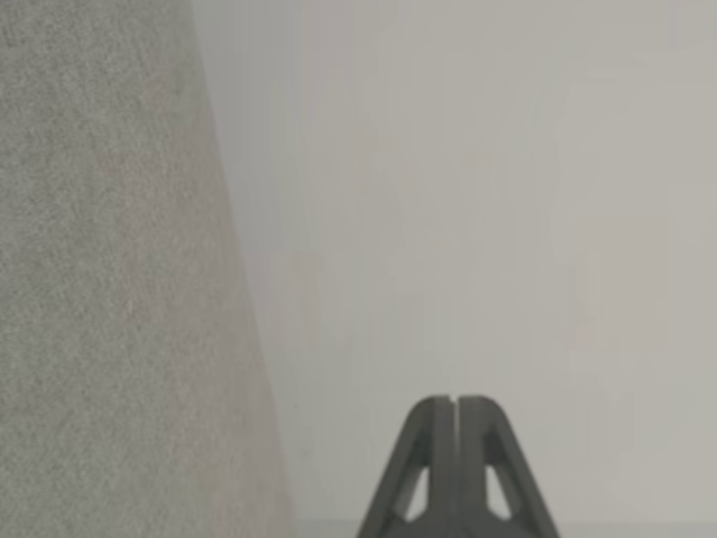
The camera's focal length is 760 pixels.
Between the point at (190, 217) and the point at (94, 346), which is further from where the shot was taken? The point at (190, 217)
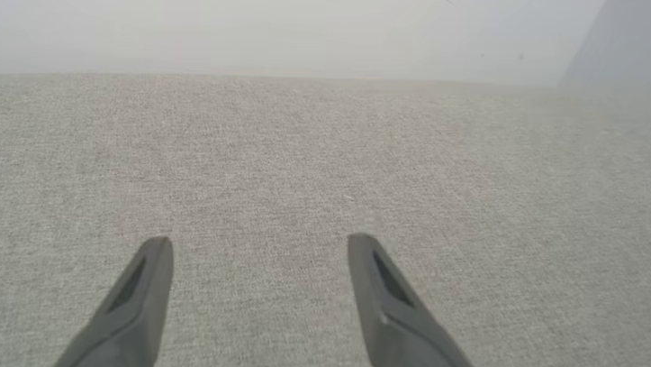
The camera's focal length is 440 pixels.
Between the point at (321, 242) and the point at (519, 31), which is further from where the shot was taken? The point at (519, 31)
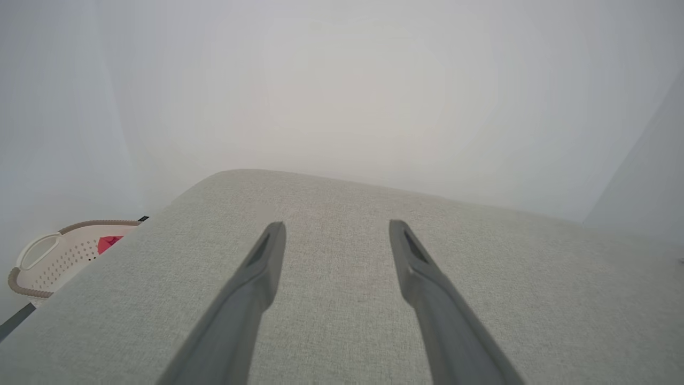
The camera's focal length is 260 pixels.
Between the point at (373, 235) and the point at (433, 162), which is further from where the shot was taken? The point at (433, 162)
